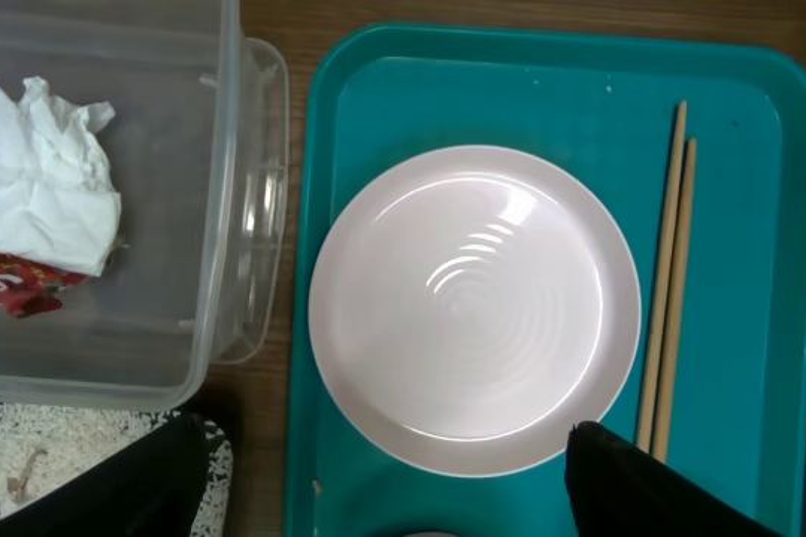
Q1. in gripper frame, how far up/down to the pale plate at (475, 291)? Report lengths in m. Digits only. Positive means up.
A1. -0.067

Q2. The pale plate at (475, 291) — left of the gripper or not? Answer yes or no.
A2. no

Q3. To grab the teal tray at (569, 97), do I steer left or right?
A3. right

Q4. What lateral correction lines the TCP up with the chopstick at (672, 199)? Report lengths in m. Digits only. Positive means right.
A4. +0.170

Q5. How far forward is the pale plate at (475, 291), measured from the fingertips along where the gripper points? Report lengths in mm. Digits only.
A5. 184

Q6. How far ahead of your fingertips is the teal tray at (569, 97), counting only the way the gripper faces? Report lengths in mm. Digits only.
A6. 238

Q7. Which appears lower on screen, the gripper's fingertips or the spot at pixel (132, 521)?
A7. the spot at pixel (132, 521)

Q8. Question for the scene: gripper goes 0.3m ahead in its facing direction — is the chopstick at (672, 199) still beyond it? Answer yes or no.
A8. no

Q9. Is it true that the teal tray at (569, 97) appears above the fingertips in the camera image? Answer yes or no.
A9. yes

